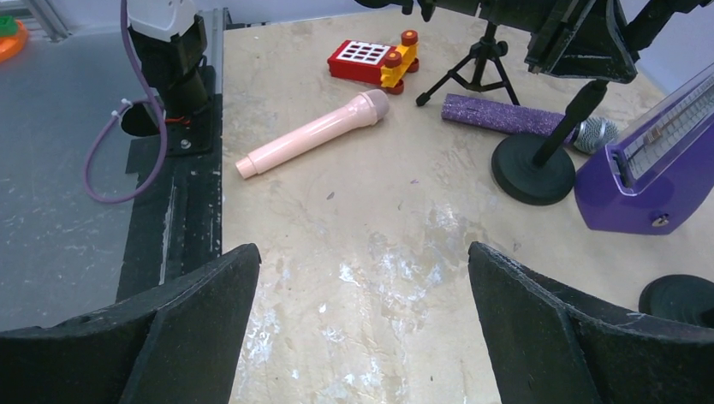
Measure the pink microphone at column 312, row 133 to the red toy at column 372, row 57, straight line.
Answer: 17.6 cm
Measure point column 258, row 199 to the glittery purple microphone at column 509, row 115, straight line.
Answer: 36.3 cm
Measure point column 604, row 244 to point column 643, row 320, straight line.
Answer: 43.4 cm
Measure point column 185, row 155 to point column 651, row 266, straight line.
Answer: 61.0 cm
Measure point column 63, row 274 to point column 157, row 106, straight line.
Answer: 26.1 cm
